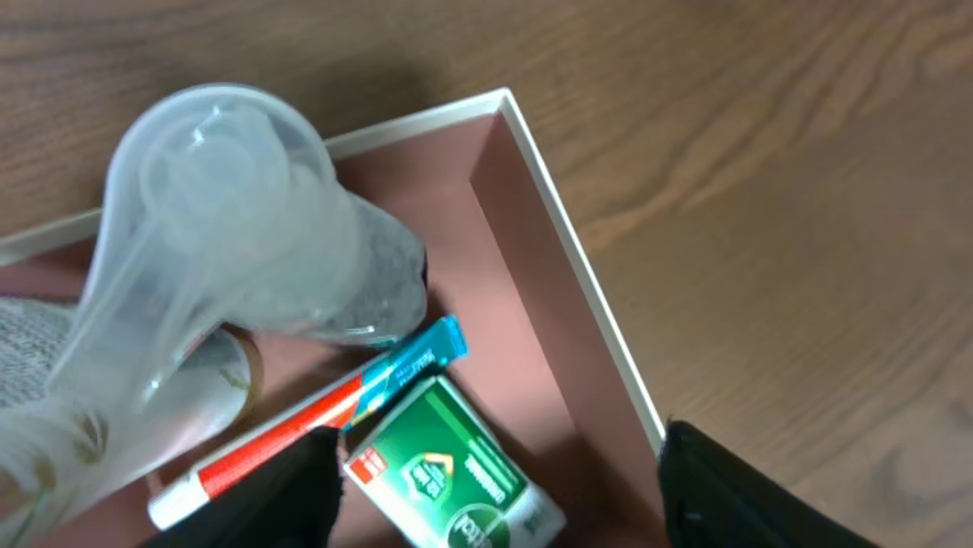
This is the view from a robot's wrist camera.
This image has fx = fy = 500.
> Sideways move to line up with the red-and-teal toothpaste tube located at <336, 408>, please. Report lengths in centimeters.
Left 6.5 cm
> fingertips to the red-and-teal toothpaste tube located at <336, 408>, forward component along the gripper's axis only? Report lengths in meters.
0.093 m
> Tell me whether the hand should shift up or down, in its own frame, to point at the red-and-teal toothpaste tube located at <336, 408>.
Down
